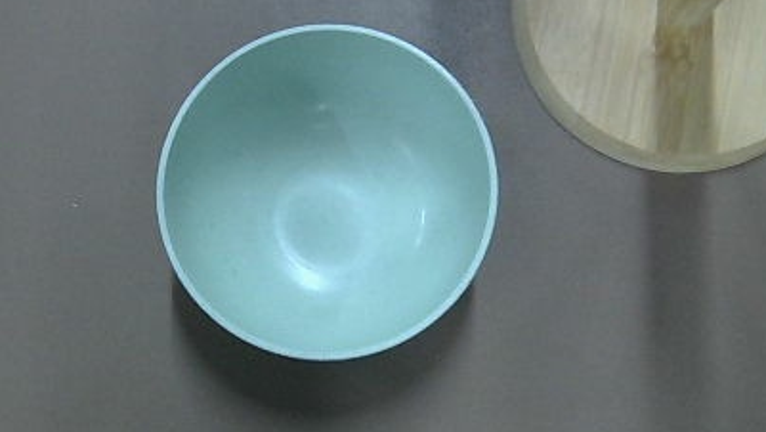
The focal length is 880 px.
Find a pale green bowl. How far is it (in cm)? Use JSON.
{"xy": [327, 186], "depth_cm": 39.8}
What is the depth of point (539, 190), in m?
0.400
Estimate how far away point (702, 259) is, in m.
0.392
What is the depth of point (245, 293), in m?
0.371
